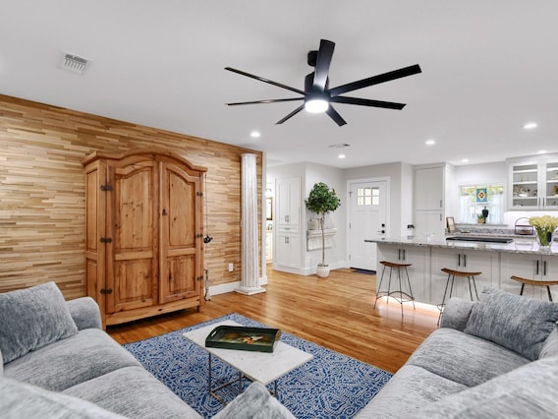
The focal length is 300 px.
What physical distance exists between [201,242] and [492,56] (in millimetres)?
3606

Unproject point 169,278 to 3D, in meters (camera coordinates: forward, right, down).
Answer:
(3.75, -1.36, 0.86)

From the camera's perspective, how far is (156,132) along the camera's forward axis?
169 inches

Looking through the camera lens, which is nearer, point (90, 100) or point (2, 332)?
point (2, 332)

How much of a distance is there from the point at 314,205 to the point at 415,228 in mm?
2645

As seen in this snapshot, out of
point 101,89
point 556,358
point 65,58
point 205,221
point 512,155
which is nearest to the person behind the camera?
point 556,358

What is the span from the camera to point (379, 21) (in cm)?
188

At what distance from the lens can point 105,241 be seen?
3.28 m

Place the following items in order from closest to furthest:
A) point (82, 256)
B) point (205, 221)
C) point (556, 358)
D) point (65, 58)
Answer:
point (556, 358) < point (65, 58) < point (82, 256) < point (205, 221)

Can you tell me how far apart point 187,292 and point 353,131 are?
3.20 m

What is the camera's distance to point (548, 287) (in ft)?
9.65

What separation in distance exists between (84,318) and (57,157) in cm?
211

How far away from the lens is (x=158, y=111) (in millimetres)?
3596

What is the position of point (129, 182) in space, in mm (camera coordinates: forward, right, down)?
(3463, -1720, -310)

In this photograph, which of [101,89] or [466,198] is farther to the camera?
[466,198]

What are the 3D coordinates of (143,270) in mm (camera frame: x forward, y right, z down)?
(3557, -1594, 726)

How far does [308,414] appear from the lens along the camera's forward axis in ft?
6.55

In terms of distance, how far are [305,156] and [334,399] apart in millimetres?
4699

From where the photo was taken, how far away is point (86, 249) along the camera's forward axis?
141 inches

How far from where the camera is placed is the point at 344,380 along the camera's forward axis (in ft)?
7.83

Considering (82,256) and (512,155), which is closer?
(82,256)

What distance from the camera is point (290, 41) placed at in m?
2.11

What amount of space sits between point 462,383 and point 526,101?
3086 millimetres
